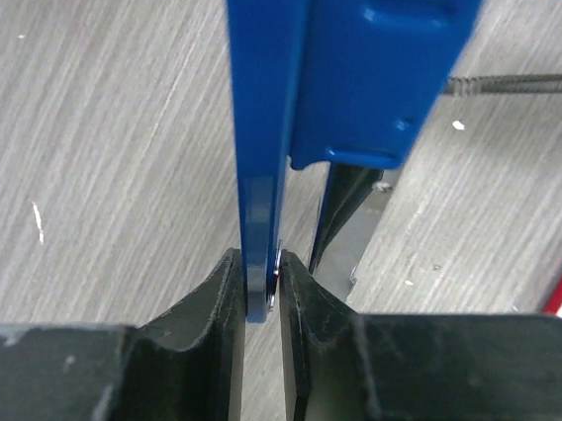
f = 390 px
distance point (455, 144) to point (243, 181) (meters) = 0.152
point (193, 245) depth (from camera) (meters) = 0.212
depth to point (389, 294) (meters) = 0.196
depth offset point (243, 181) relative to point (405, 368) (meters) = 0.039
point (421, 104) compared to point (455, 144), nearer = point (421, 104)
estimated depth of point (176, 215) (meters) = 0.213
